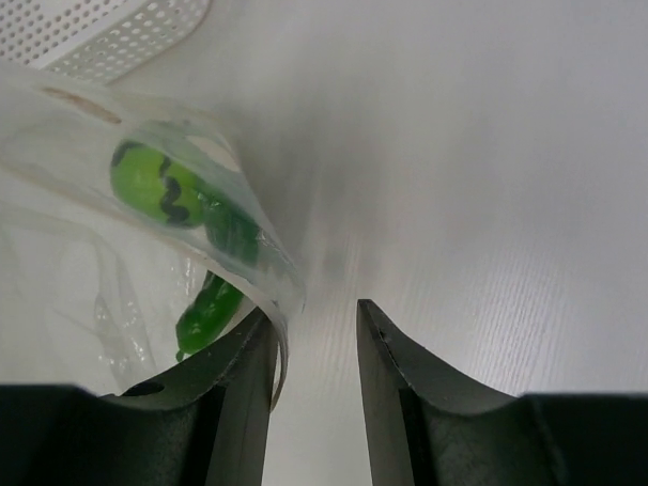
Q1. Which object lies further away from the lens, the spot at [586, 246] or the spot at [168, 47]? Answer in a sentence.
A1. The spot at [168, 47] is farther.

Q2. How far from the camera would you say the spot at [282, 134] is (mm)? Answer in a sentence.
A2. Its depth is about 346 mm.

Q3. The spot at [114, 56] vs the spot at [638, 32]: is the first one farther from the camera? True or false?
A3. true

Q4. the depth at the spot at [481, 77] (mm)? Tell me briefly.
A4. Around 310 mm.

